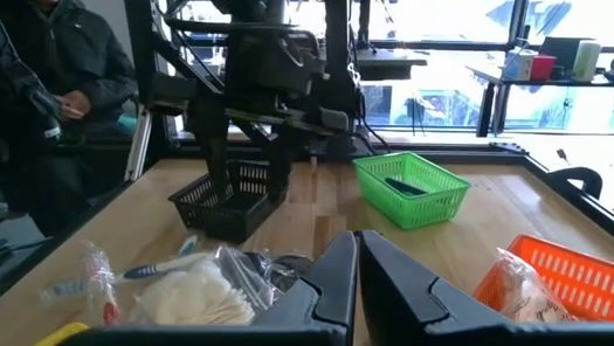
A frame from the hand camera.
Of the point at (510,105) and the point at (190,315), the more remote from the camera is the point at (510,105).
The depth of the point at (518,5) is 3.12 meters.
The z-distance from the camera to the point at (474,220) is 0.53 meters.
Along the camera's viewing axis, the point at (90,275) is 0.37 meters out.
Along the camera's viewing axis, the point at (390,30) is 3.33 meters out.
